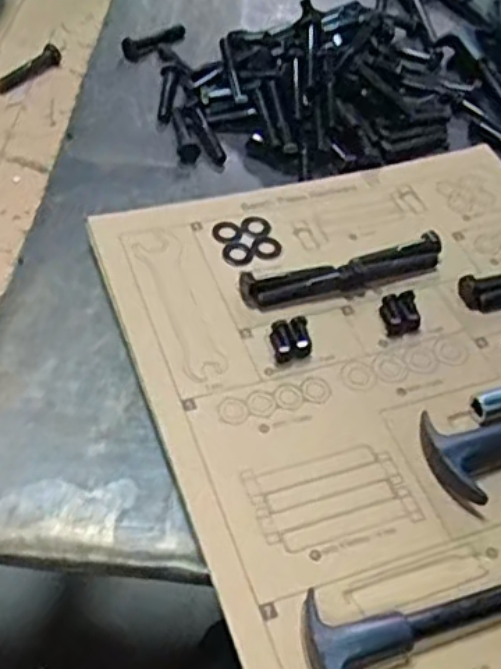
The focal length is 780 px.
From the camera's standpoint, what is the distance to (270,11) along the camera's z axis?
717mm

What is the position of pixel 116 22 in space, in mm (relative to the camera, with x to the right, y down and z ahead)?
(-122, -283, 702)

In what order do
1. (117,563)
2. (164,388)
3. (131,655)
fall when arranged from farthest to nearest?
(131,655), (164,388), (117,563)

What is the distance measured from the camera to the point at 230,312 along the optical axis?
0.466 meters

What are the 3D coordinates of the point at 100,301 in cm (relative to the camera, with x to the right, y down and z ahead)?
(-9.1, -2.0, 47.3)

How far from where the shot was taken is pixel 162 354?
1.423 feet

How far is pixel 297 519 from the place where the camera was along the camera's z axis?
14.93 inches

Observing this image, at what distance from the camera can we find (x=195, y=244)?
0.501m

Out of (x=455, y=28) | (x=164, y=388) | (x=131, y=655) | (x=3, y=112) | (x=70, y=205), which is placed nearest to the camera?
(x=164, y=388)

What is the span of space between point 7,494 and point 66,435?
0.043m

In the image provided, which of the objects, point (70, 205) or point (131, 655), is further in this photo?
point (131, 655)

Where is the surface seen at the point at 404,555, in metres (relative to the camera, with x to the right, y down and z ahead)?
(0.073, 0.105, 0.374)

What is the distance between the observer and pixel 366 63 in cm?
60.7

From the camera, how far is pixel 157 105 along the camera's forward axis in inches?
24.00

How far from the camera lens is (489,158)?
580 millimetres

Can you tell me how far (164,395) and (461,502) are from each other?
0.161 meters

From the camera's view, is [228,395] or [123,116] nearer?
[228,395]

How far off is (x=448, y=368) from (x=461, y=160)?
0.195 m

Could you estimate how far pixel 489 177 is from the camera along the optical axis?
0.561 m

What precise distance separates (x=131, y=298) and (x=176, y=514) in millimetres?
136

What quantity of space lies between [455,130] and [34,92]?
1.106 ft

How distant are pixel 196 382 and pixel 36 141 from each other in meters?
0.262

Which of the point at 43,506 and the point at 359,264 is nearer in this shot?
the point at 43,506
